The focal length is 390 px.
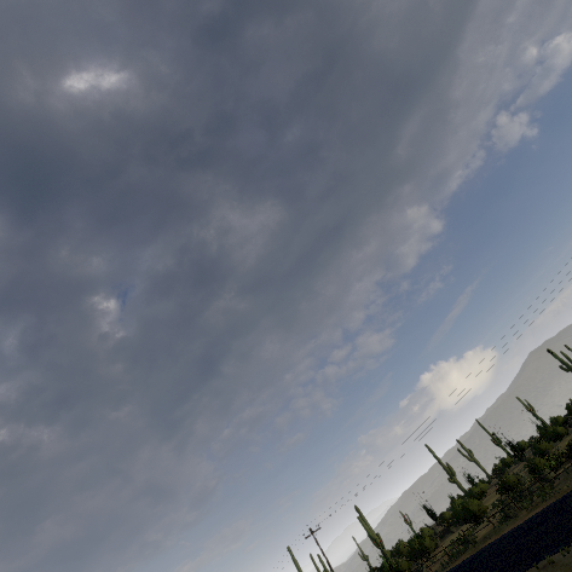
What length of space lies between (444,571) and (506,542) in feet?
30.4

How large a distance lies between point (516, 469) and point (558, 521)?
42.9 m

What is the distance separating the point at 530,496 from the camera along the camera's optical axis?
95.9 feet

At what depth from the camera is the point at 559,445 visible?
4539 cm

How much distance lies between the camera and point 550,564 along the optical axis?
1626 cm

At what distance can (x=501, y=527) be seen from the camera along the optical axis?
1151 inches

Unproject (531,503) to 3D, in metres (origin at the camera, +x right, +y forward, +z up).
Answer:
(15.44, 27.84, -13.58)

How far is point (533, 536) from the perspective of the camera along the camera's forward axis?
2104 cm

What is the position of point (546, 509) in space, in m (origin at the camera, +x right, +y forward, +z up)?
(14.19, 24.24, -12.11)

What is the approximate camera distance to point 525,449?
69.7m

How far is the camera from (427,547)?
43156mm

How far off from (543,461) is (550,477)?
19.2ft

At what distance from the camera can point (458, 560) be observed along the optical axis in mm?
30395

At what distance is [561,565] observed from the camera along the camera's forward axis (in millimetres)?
15423

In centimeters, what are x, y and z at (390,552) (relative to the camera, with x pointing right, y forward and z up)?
(1990, 8586, -5234)
